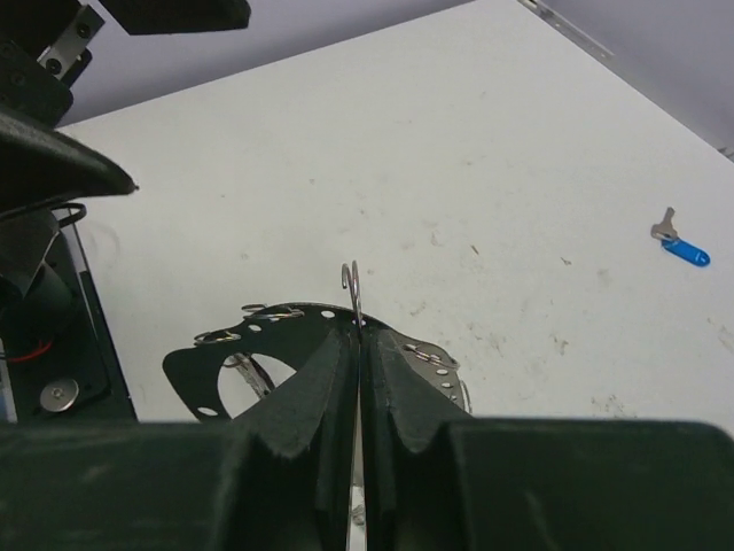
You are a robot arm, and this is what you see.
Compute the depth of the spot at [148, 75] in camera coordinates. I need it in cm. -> Somewhere near 61.9 cm.
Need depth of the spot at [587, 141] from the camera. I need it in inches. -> Around 23.8 in.
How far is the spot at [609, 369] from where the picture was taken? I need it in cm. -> Estimated at 43.8 cm.
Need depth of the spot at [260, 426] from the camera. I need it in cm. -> I'd estimate 7.5 cm.
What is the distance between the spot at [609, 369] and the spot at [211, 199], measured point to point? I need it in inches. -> ~16.8 in
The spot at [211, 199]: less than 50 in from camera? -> Yes.
